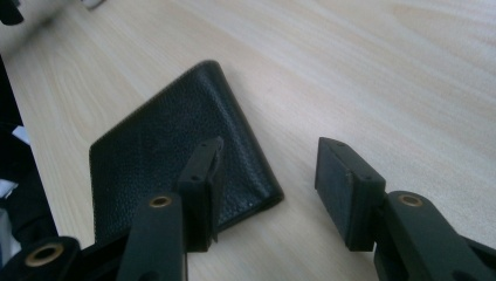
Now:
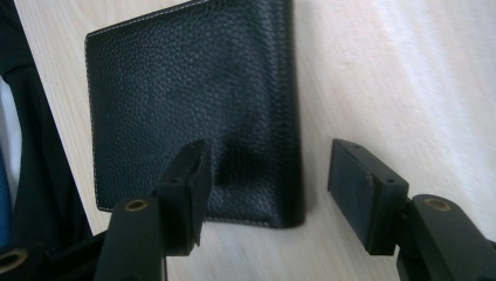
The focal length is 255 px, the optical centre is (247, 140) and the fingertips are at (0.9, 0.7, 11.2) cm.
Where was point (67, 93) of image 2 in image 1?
[69, 195]
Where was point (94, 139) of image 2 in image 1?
[95, 211]
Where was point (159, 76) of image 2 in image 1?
[146, 148]
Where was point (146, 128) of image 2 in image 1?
[138, 189]
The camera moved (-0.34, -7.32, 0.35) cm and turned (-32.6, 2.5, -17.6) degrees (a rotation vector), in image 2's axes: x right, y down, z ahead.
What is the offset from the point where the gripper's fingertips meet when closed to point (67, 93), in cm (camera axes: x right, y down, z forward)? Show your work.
Same point in image 1: (69, 195)
Lens distortion: small
With the camera's turn undone = (69, 195) rotated by (32.6, -2.5, 17.6) degrees = (46, -23)
Parallax in y = -23 − 93 = -116 px
Pixels from centre = -23 − 140 = -163 px
Depth = (focal length × move down − pixels from centre × move ahead) / parallax = (255 × (-7.32) − (-163) × 0.35) / (-116) = (-1866.6 − (-57.05)) / (-116) = -1809.55 / (-116) = 15.6 cm
Right of the camera = (x − centre x) × depth / focal length = (67 − 247) × 15.6 / 255 = -11.0 cm
Down from the camera = (y − centre y) × depth / focal length = (93 − 140) × 15.6 / 255 = -2.9 cm
From the fingertips = (right, down, depth) − fingertips = (-11.0, -2.9, 15.6) − (0.9, 0.7, 11.2) = (-11.9, -3.6, 4.4) cm
Would closing now pinch that exact spot? no
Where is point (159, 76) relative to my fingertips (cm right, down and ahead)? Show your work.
Same point in image 1: (146, 148)
Lens distortion: small
With the camera's turn undone = (146, 148) rotated by (32.6, -2.5, 17.6) degrees = (139, -55)
Parallax in y = -55 − 76 = -131 px
Pixels from centre = -55 − 140 = -195 px
Depth = (focal length × move down − pixels from centre × move ahead) / parallax = (255 × (-7.32) − (-195) × 0.35) / (-131) = (-1866.6 − (-68.25)) / (-131) = -1798.35 / (-131) = 13.7 cm
Right of the camera = (x − centre x) × depth / focal length = (159 − 247) × 13.7 / 255 = -4.7 cm
Down from the camera = (y − centre y) × depth / focal length = (76 − 140) × 13.7 / 255 = -3.4 cm
From the fingertips = (right, down, depth) − fingertips = (-4.7, -3.4, 13.7) − (0.9, 0.7, 11.2) = (-5.6, -4.1, 2.5) cm
Would closing now pinch that exact spot? no
